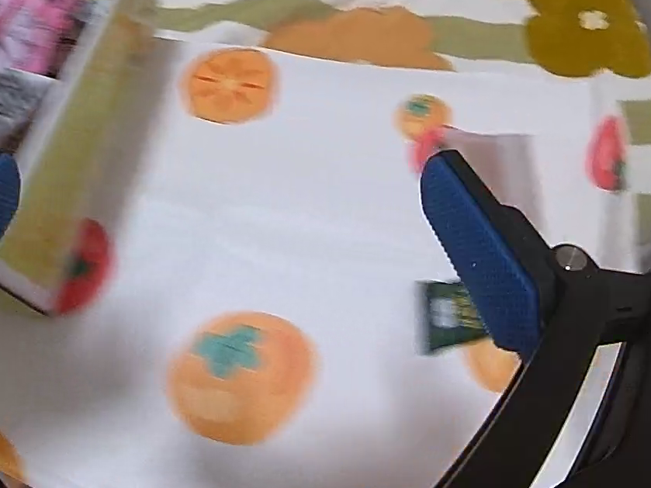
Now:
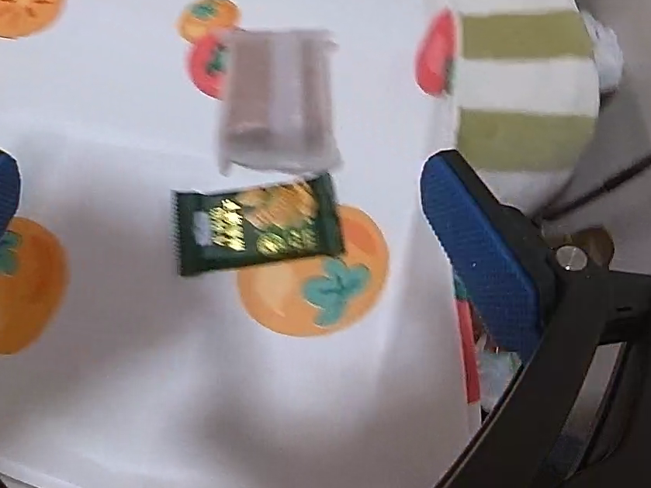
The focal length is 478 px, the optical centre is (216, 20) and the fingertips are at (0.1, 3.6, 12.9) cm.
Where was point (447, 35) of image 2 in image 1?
[615, 139]
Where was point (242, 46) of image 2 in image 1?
[472, 149]
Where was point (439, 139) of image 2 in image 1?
[619, 230]
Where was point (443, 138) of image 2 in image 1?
[623, 230]
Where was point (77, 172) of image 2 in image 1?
[318, 266]
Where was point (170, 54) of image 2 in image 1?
[390, 149]
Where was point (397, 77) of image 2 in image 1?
[578, 175]
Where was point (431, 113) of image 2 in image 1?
[607, 207]
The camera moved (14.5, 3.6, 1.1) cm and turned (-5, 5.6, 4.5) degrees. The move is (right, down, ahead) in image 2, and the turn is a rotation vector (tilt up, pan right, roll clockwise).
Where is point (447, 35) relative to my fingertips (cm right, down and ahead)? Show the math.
Same point in image 1: (615, 139)
Lens distortion: too large to triangulate
Estimated depth: about 31.6 cm
Right of the camera: about 16.7 cm
Down from the camera: about 1.1 cm
Offset = (right, down, depth) - fingertips = (16.7, 1.1, 31.6) - (0.1, 3.6, 12.9) = (16.6, -2.5, 18.7) cm
If I closed now, would that point be between the fingertips? no
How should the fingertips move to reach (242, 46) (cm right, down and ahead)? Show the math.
Same point in image 1: (472, 149)
Lens distortion: too large to triangulate
Estimated depth: about 31.6 cm
Right of the camera = (x - centre x) * depth / focal length = (242 - 216) * 31.6 / 478 = 1.7 cm
Down from the camera = (y - centre y) * depth / focal length = (46 - 20) * 31.6 / 478 = 1.7 cm
Offset = (right, down, depth) - fingertips = (1.7, 1.7, 31.6) - (0.1, 3.6, 12.9) = (1.6, -1.9, 18.7) cm
If I closed now, would that point be between the fingertips? no
